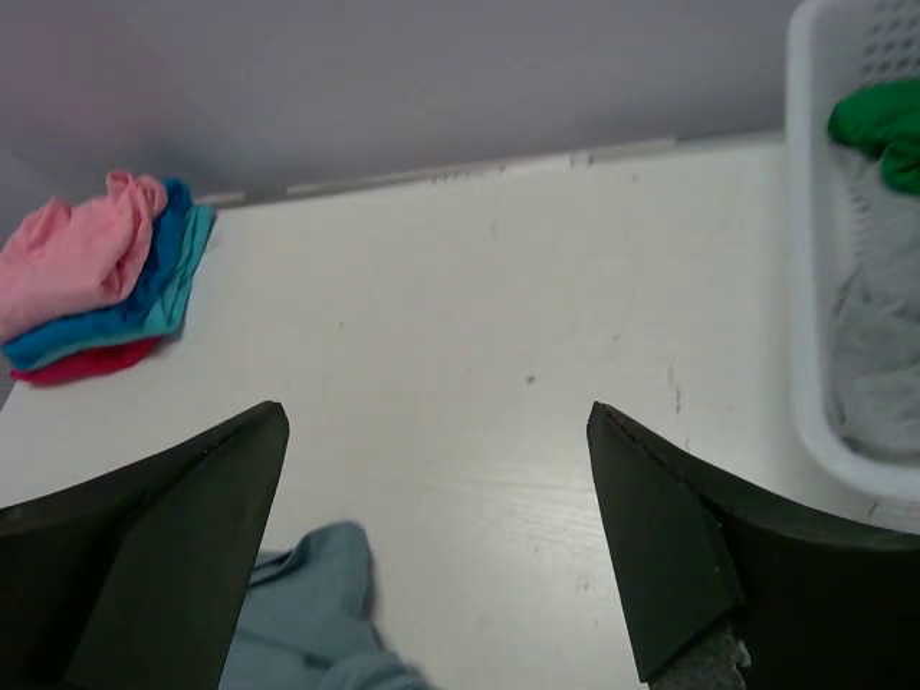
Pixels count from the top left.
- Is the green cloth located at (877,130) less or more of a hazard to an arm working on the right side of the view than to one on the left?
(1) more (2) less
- (1) more
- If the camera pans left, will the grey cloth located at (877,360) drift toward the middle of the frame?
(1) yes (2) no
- (2) no
